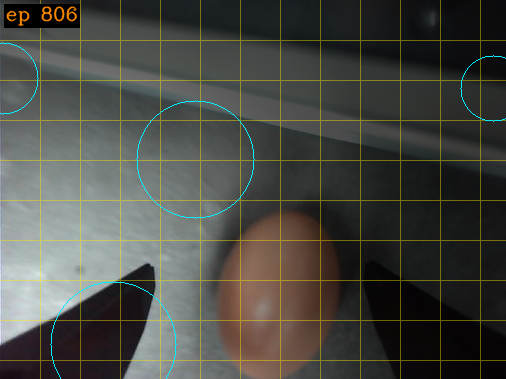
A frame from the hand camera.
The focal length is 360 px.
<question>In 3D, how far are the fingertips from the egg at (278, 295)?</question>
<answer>0.9 cm.</answer>
